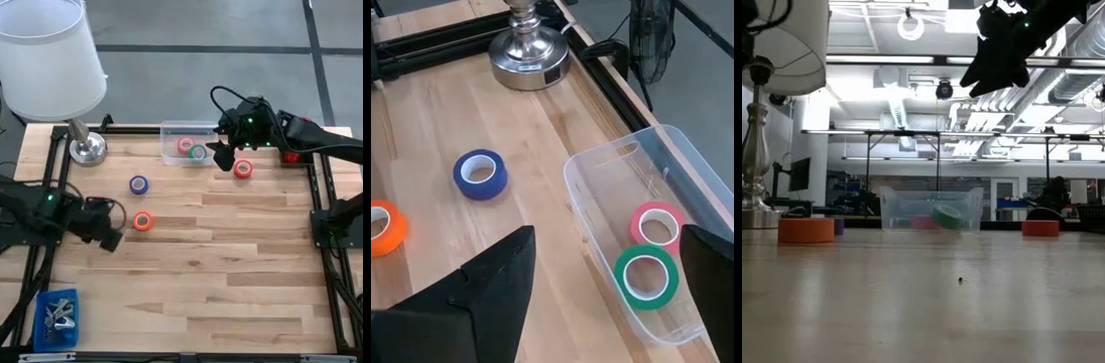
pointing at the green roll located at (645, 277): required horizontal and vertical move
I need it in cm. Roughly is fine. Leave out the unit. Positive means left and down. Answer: [-5, 15]
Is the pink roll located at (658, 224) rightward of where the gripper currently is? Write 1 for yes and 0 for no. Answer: 1
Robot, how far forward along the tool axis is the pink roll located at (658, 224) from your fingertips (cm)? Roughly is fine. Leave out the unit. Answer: 23
